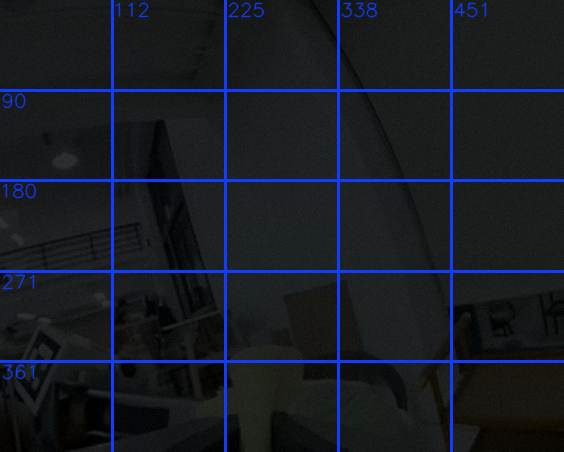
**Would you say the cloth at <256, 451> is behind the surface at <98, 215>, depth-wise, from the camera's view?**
Nope.

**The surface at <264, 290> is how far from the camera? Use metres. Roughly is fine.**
Roughly 2.1 meters.

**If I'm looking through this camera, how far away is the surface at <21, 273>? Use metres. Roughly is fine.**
Roughly 5.1 meters.

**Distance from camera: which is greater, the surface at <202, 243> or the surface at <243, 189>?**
The surface at <202, 243>.

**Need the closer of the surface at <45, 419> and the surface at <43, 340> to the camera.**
The surface at <45, 419>.

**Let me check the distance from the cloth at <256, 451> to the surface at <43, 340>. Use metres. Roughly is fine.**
Roughly 0.2 meters.

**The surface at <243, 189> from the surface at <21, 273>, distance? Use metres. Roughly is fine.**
Roughly 6.7 meters.

